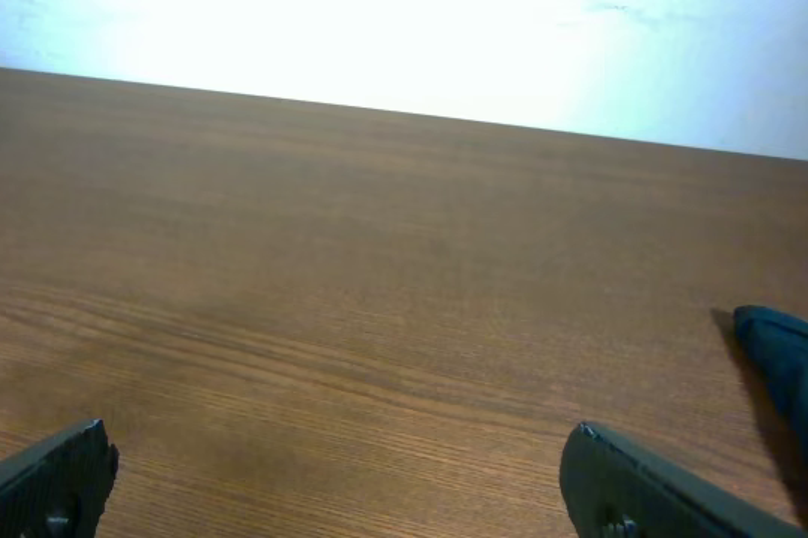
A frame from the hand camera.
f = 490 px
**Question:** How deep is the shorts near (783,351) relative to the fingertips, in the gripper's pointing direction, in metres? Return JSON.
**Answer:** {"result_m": 0.180}

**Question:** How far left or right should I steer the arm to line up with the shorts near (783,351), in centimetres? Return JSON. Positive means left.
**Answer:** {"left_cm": -27.5}

